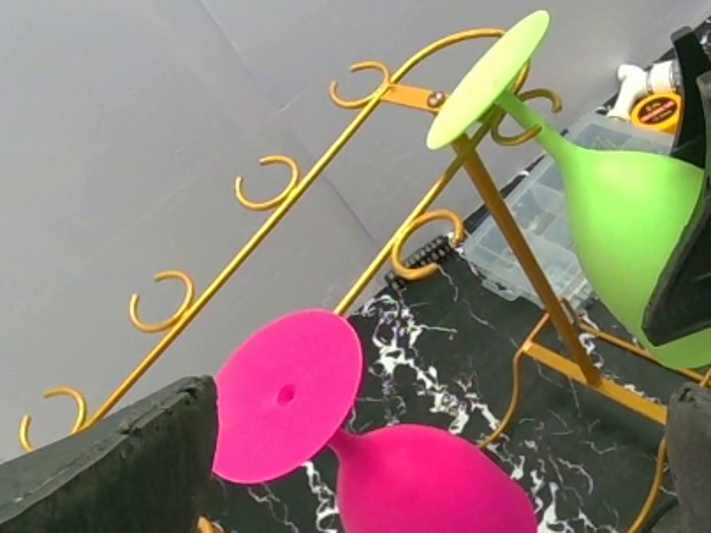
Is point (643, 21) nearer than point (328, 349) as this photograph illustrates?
No

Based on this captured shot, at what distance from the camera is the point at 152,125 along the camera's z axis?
66.0 cm

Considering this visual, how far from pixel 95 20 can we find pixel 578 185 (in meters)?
0.425

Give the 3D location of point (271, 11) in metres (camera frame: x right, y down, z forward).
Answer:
(-0.066, -0.210, 0.653)

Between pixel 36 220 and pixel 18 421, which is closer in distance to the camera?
pixel 36 220

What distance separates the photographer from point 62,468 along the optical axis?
10.0 cm

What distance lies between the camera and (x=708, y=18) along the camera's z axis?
2.743 feet

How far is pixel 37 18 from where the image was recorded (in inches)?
23.43

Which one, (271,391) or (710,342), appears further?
(710,342)

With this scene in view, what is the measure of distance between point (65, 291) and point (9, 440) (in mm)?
166

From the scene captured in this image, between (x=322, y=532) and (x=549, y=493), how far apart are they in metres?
0.209

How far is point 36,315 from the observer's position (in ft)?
2.301

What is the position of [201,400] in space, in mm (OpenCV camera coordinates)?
(-28, 25, 146)

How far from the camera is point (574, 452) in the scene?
22.82 inches

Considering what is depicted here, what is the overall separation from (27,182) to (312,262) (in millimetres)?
264

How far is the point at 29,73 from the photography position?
24.00 inches

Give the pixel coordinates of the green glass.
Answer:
(625, 226)

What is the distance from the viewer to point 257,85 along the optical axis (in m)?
0.678
